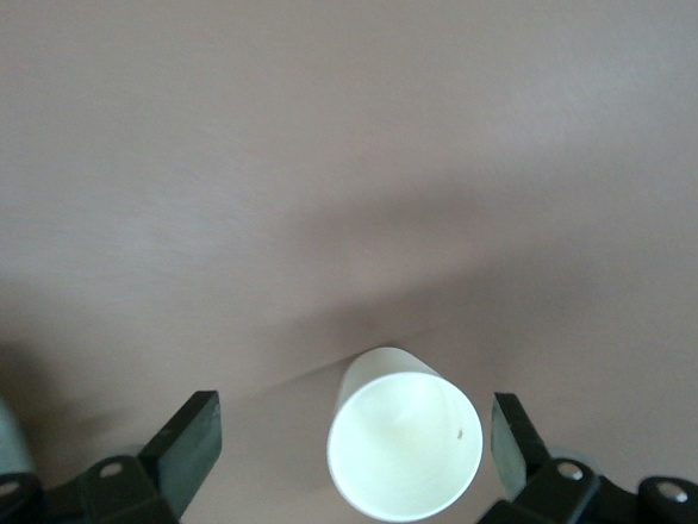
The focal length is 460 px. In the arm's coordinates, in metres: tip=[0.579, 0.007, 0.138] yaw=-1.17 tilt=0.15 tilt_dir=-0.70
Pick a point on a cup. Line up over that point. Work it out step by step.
Cup: at (406, 429)
Going straight down, the gripper lands at: (341, 333)
Error right in the image ≈ 0.041 m
Error up in the image ≈ -0.064 m
Image right, in the arm's axes = (cos(yaw), sin(yaw)) = (cos(-1.17), sin(-1.17)) = (0.390, -0.921)
Image up, in the arm's axes = (-sin(yaw), cos(yaw)) = (0.921, 0.390)
Move = error right · image right + error up · image up = 0.041 · (0.390, -0.921) + (-0.064) · (0.921, 0.390) = (-0.043, -0.063) m
Target = tip + move = (0.579, 0.007) + (-0.043, -0.063) = (0.536, -0.056) m
Distance to move = √((-0.043)² + (-0.063)²) = 0.076 m
Already lined up (within 0.02 m)? 0.076 ≥ 0.02, so no
